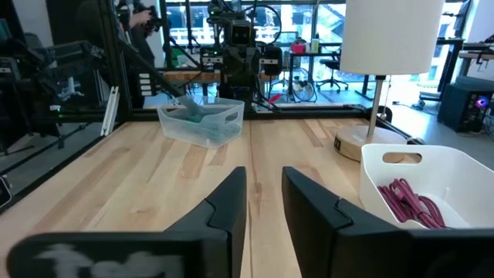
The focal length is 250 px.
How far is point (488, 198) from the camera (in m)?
0.313
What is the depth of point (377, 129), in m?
0.569
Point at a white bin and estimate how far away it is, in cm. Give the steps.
Location: (210, 132)
Opposite edges: (159, 116), (242, 126)
Size in pixels = √((242 − 159)² + (126 − 116)²) = 84 px
Actual size ≈ 20.5 cm
Depth = focal length × actual size ÷ size in pixels = 250 × 20.5 ÷ 84 = 61.0 cm
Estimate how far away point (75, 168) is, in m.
0.495
